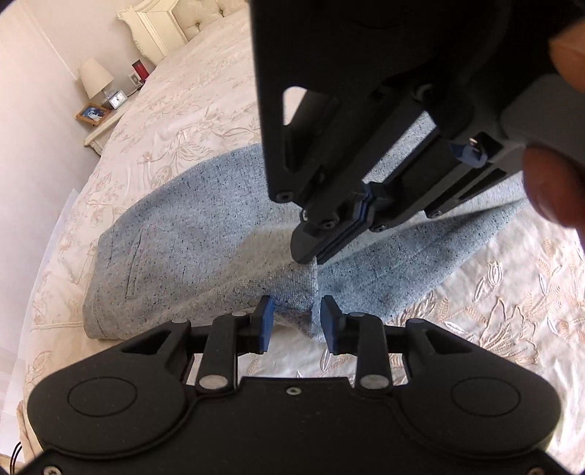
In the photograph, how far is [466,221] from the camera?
0.573ft

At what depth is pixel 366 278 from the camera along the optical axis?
188mm

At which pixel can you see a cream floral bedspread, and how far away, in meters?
(190, 110), 0.510 meters

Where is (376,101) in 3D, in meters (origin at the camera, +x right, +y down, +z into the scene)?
(0.020, -0.035, 0.060)

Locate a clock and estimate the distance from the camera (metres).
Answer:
[117,99], 1.236 metres

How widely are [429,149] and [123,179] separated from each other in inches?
20.43

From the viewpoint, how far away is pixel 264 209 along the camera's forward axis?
0.866 feet

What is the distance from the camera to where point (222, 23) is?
101.4 centimetres

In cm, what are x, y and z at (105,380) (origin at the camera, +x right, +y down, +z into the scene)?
(-4.9, 3.6, 5.0)

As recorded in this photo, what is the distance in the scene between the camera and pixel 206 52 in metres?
0.931

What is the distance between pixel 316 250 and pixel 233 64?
0.732 metres

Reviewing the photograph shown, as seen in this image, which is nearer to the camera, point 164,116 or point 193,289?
point 193,289

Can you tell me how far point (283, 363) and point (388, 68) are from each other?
0.181 m

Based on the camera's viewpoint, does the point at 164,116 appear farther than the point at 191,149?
Yes

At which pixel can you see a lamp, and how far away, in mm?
(95,77), 1117 mm

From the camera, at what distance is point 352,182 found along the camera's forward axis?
0.267 feet

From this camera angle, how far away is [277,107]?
0.196 feet

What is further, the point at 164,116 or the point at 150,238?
the point at 164,116

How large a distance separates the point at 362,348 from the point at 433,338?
0.028 meters

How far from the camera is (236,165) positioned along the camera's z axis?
0.983 ft
